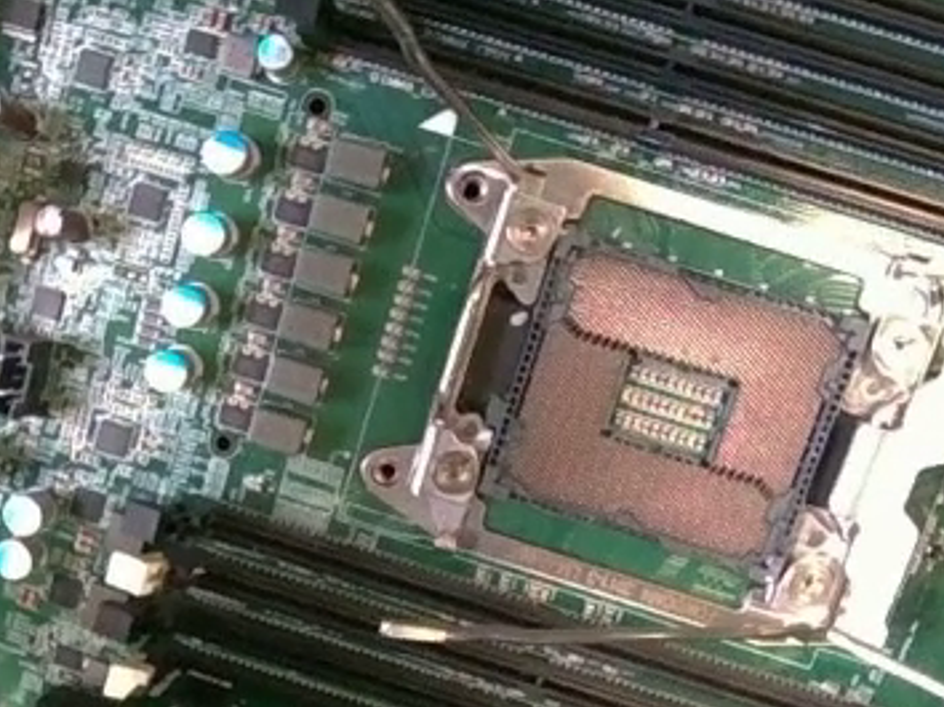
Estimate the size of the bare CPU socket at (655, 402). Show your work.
True size ~ 5.8 cm
Edge pixels: (522, 360), (819, 454)
Size in pixels = sqrt((819 - 522)**2 + (454 - 360)**2) = 312 px
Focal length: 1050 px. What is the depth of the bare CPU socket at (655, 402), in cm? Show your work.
Depth = focal length * true size / size in pixels = 1050 * 5.8 / 312 = 19.5 cm
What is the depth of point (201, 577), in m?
0.207
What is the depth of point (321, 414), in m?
0.205
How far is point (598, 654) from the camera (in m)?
0.204
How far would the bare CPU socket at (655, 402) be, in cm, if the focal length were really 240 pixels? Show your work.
Depth = focal length * true size / size in pixels = 240 * 5.8 / 312 = 4.5 cm
